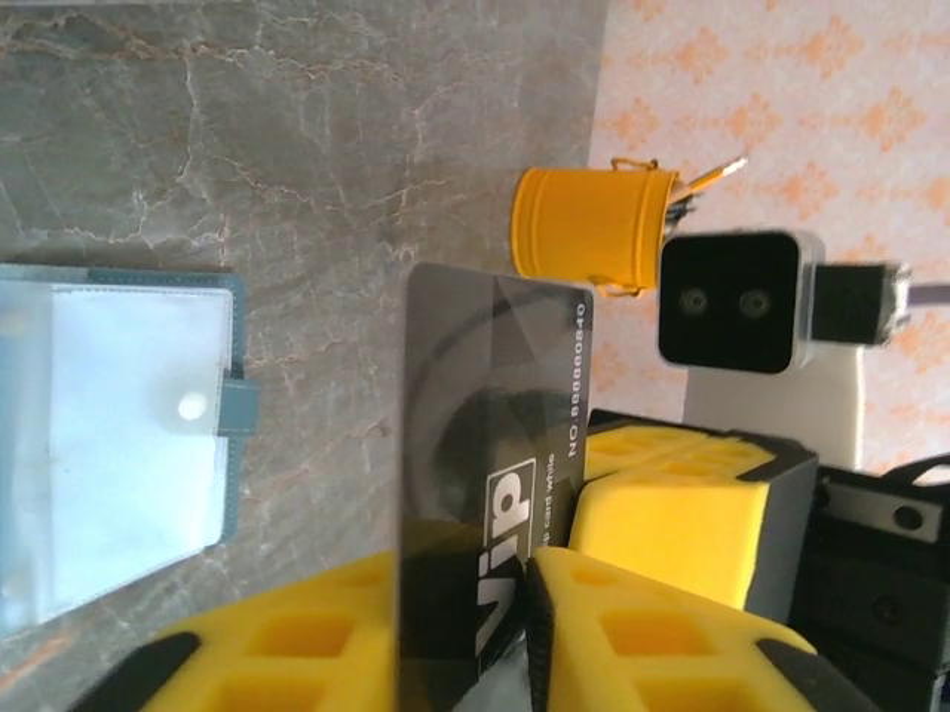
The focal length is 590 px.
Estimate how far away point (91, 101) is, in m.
0.165
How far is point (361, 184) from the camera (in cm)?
28.2
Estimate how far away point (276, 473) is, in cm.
25.8
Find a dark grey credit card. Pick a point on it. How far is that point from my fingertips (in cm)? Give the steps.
Where the fingertips would meet: at (475, 573), depth ≈ 9.4 cm
Dark grey credit card: at (496, 371), depth ≈ 7.9 cm
Ahead = object depth − fingertip depth = 7.9 − 9.4 = -1.5 cm
Right of the fingertips ≈ 0.3 cm
Down from the fingertips ≈ -3.3 cm
Distance = √(ahead² + right² + down²) = √((-1.5)² + 0.3² + (-3.3)²) = 3.6 cm
